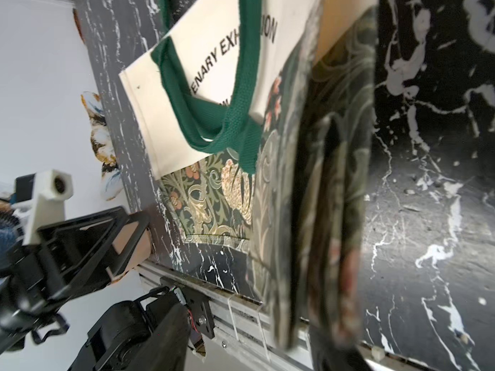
> I need the offset from my fingertips to the green handle along my own left/right, up/down and forward/back axes. (in inches) No need to be exact. Answer in JSON. Count left and up and forward as positive.
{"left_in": 1, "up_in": 1, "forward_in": 7}
